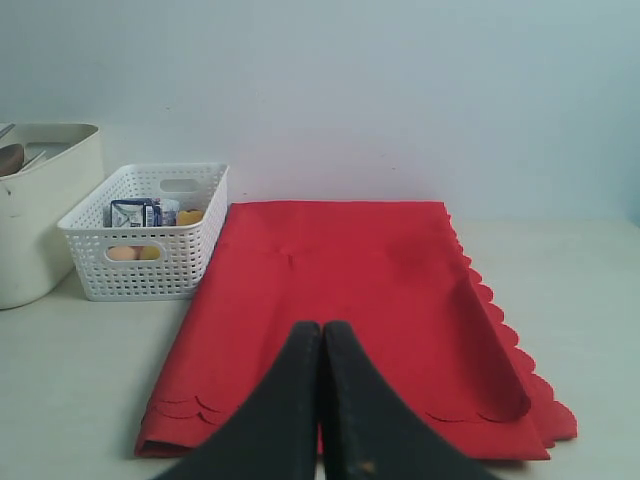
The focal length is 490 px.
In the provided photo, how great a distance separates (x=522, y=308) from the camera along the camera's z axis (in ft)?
1.672

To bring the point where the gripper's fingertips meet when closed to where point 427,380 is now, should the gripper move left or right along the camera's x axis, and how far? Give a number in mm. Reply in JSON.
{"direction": "right", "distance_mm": 87}

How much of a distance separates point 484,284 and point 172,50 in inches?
18.54

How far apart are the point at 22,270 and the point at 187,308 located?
0.554ft

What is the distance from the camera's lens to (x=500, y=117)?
0.645 m

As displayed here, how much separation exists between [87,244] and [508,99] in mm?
525

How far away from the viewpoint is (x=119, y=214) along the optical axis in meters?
0.589

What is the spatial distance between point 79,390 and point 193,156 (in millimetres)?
357

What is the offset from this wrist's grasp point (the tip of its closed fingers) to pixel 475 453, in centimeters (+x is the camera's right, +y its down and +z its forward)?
(10.4, 12.3, 21.4)

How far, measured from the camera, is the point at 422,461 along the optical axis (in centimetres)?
6.5

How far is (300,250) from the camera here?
598 mm

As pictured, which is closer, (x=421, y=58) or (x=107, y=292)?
(x=107, y=292)

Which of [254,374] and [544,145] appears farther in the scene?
[544,145]

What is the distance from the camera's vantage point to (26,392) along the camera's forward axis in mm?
404

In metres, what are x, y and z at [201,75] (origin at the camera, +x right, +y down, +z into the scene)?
(-0.150, -0.186, 0.635)

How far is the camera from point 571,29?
1.960 ft

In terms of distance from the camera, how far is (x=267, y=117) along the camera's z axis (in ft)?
2.147

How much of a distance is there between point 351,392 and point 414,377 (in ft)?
1.126

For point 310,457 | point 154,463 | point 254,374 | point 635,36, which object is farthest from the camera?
point 635,36

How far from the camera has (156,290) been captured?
525mm

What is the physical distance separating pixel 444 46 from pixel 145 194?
44.2 cm

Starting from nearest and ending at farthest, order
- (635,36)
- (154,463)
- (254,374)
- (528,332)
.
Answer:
(154,463)
(254,374)
(528,332)
(635,36)

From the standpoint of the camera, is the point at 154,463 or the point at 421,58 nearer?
the point at 154,463

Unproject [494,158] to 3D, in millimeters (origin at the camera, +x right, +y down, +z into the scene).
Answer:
(238, -84, 669)

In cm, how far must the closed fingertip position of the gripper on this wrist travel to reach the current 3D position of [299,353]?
2.4

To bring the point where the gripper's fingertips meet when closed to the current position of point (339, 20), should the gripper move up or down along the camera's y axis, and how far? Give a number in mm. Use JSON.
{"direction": "up", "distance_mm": 276}

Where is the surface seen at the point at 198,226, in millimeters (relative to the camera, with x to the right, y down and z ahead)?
(-122, 6, 502)
